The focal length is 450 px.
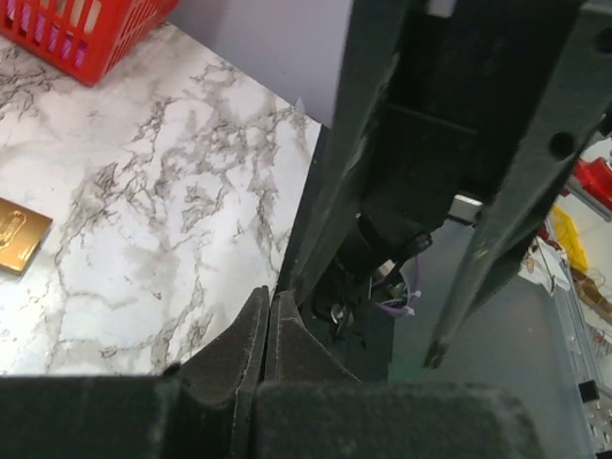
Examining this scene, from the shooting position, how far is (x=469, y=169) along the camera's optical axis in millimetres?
183

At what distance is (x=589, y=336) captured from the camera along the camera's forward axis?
0.83 metres

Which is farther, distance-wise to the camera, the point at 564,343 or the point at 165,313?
the point at 564,343

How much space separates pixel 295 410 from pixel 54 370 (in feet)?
1.17

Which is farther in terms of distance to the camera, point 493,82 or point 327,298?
point 327,298

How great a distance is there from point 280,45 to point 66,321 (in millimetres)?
527

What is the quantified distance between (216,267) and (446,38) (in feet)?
1.12

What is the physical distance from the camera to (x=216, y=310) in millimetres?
429

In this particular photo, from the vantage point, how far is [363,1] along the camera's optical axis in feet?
0.52

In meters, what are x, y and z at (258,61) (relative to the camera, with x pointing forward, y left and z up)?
(0.726, 0.076, 0.269)

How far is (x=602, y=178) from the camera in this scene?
1283mm

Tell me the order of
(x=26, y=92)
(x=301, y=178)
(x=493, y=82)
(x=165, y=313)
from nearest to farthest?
(x=493, y=82), (x=165, y=313), (x=26, y=92), (x=301, y=178)

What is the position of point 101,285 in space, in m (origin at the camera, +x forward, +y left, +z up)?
(0.378, 0.175, -0.048)

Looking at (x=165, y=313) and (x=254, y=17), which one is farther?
(x=254, y=17)

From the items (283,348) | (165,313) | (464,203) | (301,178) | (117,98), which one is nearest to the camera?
(283,348)

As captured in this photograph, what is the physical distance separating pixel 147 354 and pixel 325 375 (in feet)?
1.07

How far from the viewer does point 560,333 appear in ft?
2.58

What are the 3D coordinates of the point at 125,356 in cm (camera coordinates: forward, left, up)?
(35.6, 14.7, -10.3)

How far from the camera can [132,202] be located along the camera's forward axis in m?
0.44

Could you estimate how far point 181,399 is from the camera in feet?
0.13

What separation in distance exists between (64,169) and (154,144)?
108 millimetres

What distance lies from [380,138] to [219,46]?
60.5 centimetres

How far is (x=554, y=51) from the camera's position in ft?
0.49
